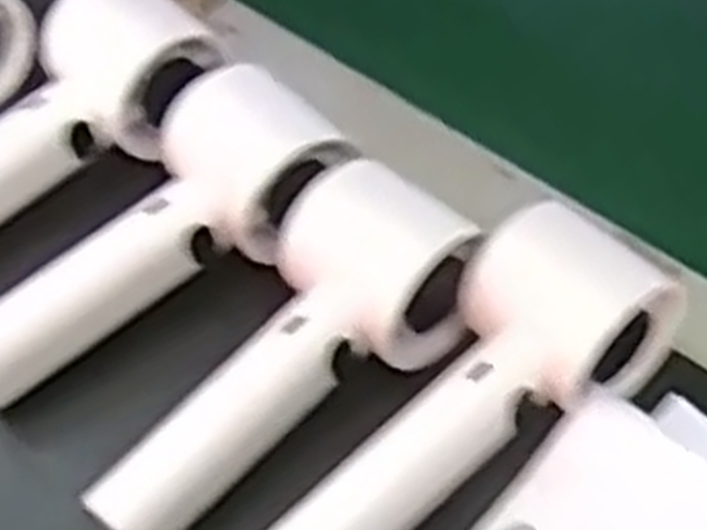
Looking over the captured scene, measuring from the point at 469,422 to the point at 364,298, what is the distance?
0.179 feet

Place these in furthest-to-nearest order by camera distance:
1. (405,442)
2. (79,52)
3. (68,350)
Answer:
(79,52) → (68,350) → (405,442)

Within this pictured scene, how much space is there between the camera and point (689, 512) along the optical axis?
0.407 m

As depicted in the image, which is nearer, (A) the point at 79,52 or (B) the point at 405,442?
(B) the point at 405,442

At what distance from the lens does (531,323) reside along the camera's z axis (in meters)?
0.414

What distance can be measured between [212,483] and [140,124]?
16.0cm

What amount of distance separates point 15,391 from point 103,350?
1.43 inches

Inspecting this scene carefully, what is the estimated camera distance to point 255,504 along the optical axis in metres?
0.432

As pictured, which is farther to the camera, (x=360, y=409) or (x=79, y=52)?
(x=79, y=52)

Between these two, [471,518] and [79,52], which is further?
[79,52]

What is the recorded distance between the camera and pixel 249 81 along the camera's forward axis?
0.479 metres

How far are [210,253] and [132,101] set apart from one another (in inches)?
2.90

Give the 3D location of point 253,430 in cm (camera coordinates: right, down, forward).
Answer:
(-3.3, 5.5, 42.4)

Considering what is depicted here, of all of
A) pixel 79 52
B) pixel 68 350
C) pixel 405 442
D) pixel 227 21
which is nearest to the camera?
pixel 405 442

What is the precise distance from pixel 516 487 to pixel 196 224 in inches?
5.84

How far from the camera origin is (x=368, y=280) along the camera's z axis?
429mm

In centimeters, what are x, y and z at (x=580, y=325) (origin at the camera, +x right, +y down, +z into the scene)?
(7.3, 2.0, 40.7)

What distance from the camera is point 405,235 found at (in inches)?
16.94

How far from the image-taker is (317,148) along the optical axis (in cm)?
45.5

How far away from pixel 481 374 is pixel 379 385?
4.9 cm

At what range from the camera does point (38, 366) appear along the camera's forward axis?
458mm

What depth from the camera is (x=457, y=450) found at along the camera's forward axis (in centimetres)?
41.4

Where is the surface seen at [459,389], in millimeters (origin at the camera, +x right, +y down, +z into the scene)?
(34, 40, 410)
